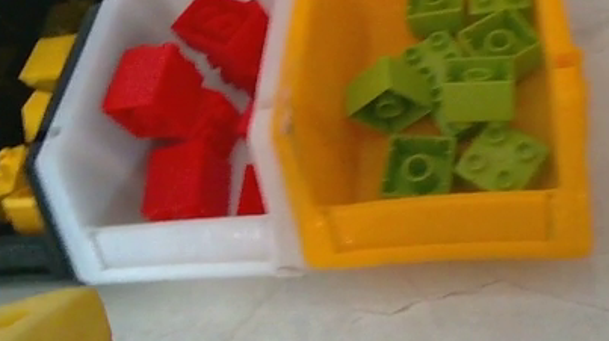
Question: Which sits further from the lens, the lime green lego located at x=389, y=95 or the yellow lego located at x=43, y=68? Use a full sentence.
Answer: Between the yellow lego located at x=43, y=68 and the lime green lego located at x=389, y=95, the more distant from the lens is the yellow lego.

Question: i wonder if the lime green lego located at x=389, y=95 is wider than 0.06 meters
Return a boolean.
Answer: false

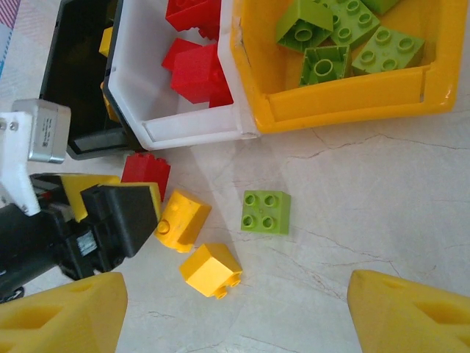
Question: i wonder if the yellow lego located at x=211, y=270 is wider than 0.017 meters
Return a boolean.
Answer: true

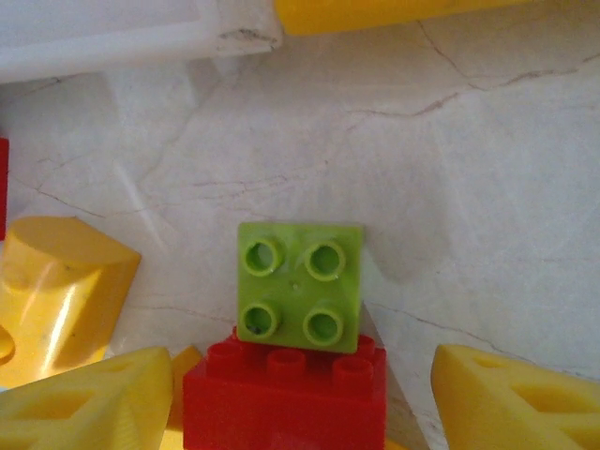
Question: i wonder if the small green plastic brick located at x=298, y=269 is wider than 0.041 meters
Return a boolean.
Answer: false

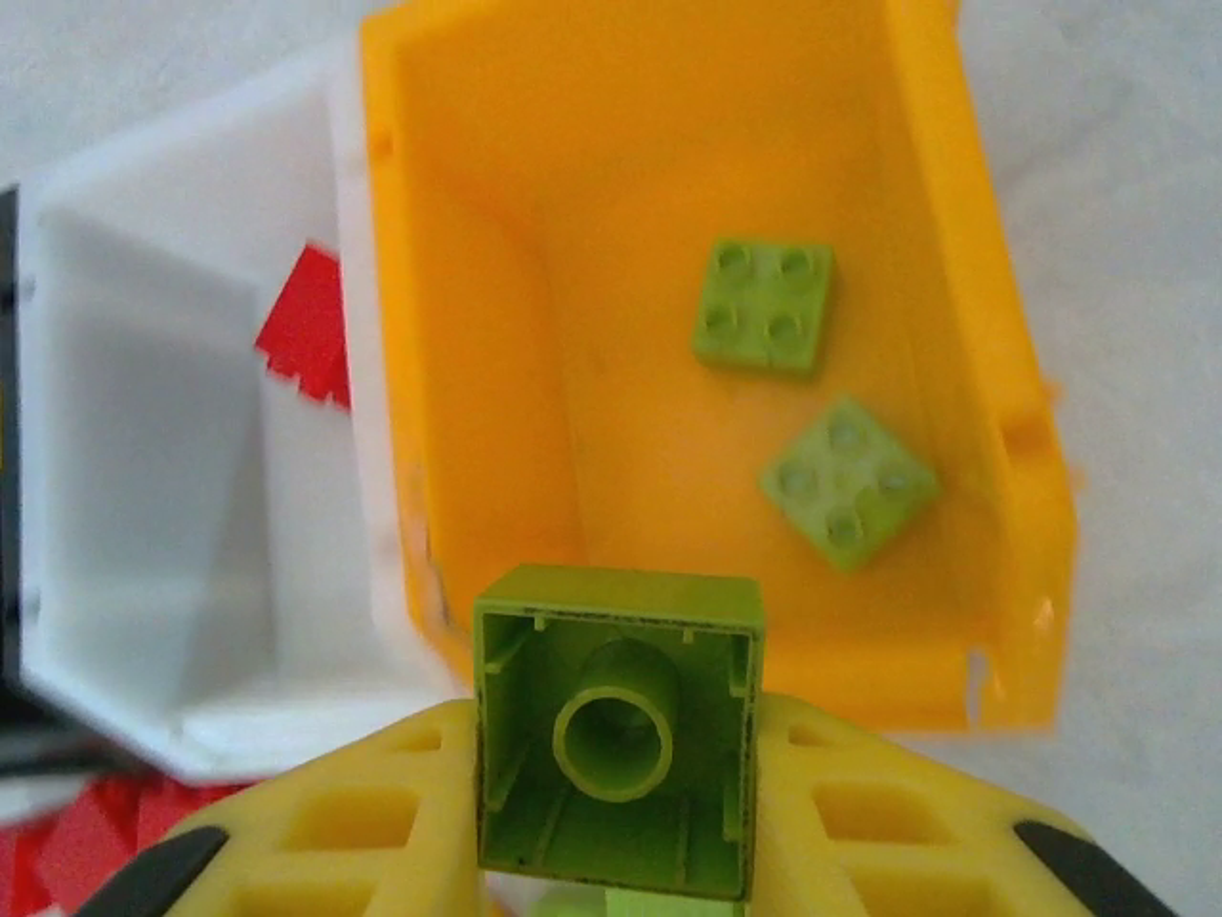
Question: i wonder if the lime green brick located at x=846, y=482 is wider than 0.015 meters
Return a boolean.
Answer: true

